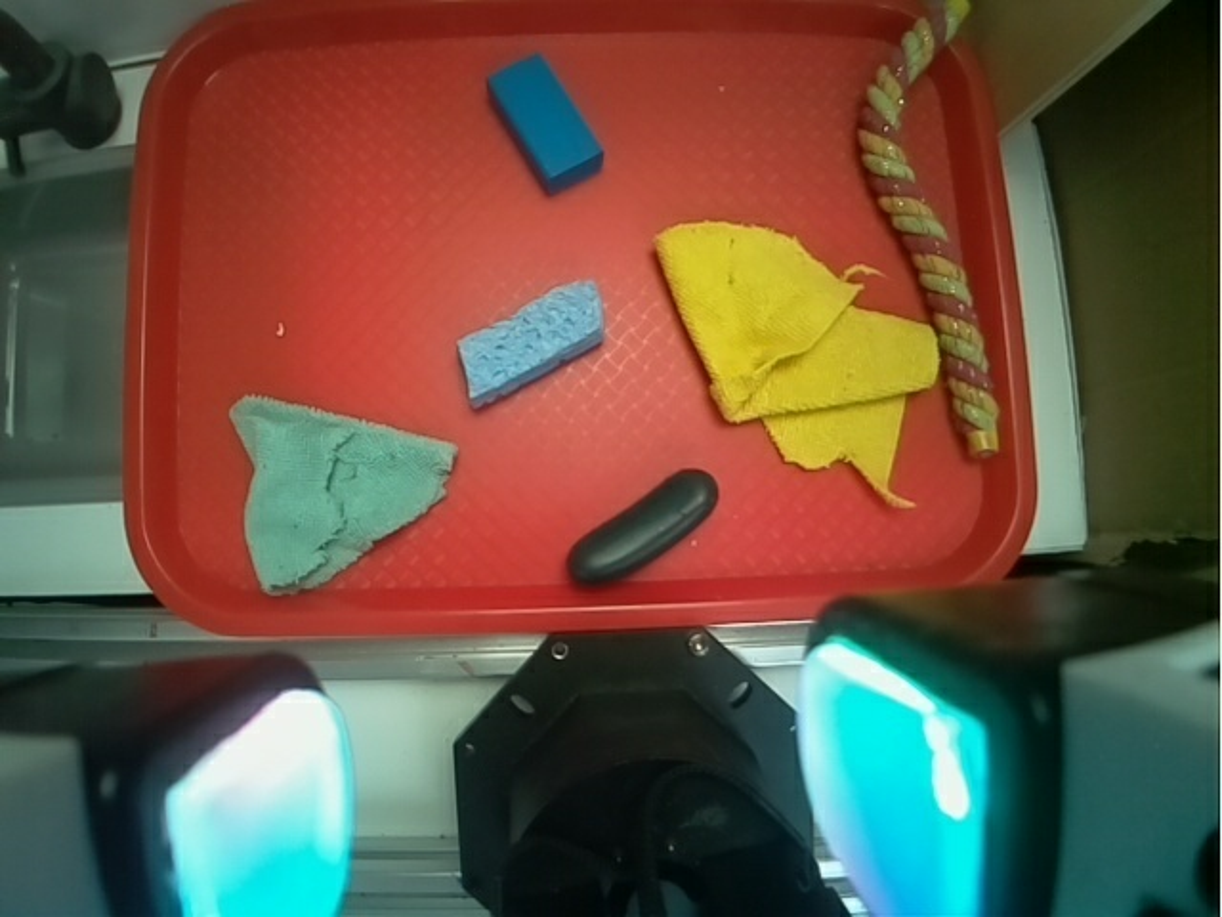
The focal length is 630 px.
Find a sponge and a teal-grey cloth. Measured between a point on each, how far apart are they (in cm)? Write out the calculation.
Sponge: at (535, 344), depth ≈ 26.7 cm
Teal-grey cloth: at (327, 486), depth ≈ 27.2 cm
Gap in the image plane ≈ 10.9 cm
Depth gap = 27.2 - 26.7 = 0.5 cm
Total distance = √(gap in the image plane² + depth gap²) = √(10.9² + 0.5²) = 10.9 cm
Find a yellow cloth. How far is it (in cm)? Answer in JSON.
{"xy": [791, 344], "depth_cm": 27.1}
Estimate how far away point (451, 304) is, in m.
0.29
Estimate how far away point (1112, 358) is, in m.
0.29
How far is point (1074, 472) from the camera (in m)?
0.31
